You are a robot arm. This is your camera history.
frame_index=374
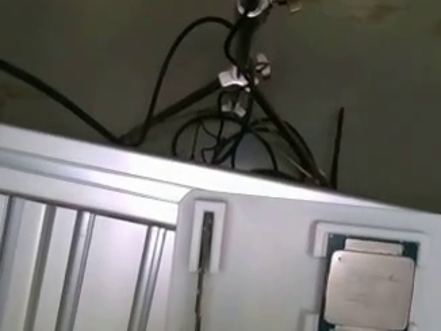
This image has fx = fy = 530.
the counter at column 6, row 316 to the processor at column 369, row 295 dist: 195 mm
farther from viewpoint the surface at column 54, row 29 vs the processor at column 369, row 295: The surface at column 54, row 29
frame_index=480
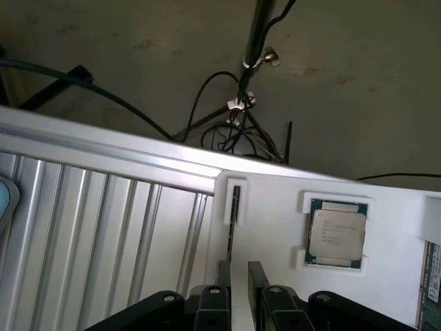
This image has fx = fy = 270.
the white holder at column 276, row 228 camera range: 225 mm
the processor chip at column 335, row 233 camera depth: 212 mm
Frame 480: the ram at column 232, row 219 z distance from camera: 202 mm
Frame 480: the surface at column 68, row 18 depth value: 1078 mm
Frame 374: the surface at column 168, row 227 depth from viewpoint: 287 mm
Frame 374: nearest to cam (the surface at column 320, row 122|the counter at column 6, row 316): The counter at column 6, row 316
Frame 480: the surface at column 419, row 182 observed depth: 1074 mm
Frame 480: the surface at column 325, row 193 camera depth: 218 mm
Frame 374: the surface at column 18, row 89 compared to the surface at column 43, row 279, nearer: The surface at column 43, row 279
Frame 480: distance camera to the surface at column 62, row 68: 1069 mm
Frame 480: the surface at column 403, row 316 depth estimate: 226 mm
